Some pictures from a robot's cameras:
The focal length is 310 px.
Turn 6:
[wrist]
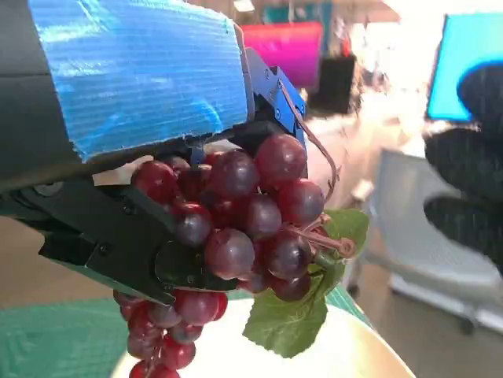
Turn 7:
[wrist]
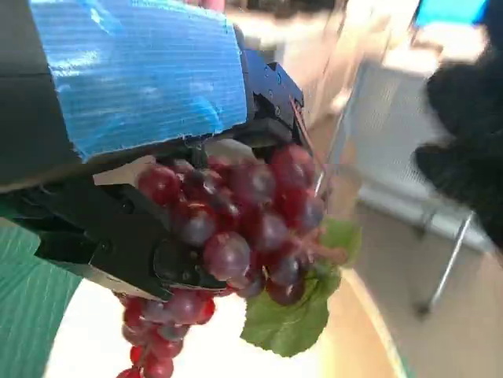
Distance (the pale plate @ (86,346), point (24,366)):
7cm
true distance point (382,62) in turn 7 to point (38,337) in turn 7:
92cm
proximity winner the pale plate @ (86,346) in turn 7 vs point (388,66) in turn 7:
The pale plate @ (86,346) in turn 7
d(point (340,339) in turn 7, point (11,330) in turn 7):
28cm
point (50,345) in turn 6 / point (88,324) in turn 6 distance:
4cm
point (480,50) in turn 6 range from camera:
95cm
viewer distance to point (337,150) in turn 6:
206cm
